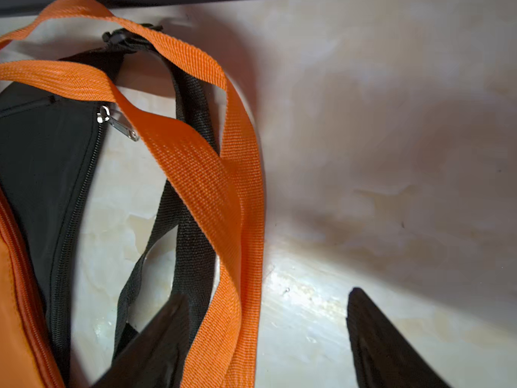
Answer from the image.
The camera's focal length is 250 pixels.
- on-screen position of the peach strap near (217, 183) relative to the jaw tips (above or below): above
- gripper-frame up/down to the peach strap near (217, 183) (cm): 2.6 up
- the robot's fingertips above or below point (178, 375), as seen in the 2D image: above
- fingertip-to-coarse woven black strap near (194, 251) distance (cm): 7.1
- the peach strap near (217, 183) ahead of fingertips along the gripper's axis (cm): 4.0
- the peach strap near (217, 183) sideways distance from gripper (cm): 2.4 left
